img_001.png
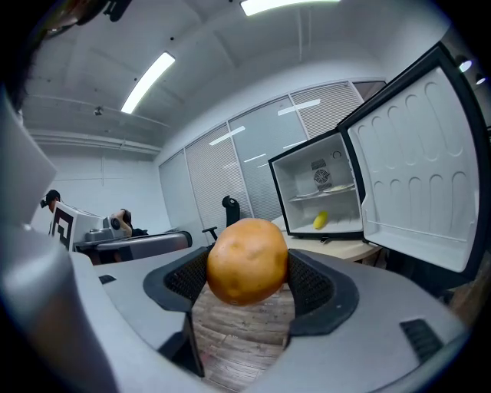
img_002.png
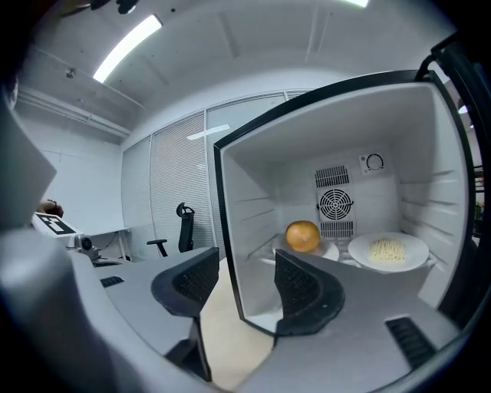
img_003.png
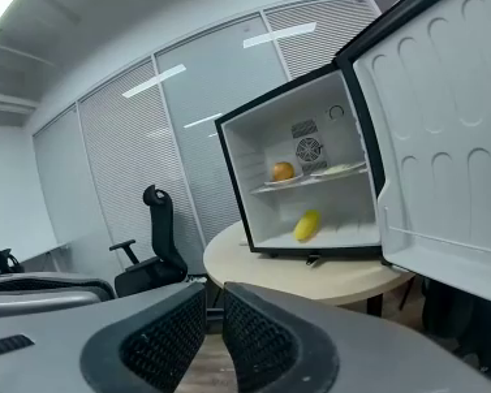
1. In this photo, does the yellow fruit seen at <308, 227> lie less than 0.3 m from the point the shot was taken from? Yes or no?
No.
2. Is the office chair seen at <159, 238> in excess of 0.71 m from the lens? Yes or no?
Yes.
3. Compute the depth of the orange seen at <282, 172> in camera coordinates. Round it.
0.6 m.
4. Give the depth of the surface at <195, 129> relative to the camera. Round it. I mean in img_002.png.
1.4 m.
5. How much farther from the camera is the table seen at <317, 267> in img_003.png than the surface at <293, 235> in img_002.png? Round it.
0.3 m.
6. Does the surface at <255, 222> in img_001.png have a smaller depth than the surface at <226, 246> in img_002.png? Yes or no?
Yes.
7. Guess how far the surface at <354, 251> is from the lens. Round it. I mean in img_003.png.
0.5 m.
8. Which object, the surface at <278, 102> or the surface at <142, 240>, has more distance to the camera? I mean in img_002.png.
The surface at <142, 240>.
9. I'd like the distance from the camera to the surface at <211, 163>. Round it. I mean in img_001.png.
2.0 m.
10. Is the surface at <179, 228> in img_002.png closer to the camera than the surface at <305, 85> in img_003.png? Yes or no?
No.
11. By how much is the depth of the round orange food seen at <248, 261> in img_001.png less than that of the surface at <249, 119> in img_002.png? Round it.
1.2 m.
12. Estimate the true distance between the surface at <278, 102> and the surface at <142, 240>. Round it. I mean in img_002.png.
3.0 m.
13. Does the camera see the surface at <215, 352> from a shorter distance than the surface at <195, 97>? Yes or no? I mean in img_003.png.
Yes.
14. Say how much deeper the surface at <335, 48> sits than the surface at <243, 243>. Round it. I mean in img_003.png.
0.6 m.
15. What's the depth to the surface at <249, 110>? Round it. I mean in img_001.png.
1.6 m.
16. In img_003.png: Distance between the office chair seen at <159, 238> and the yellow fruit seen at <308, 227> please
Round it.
1.3 m.
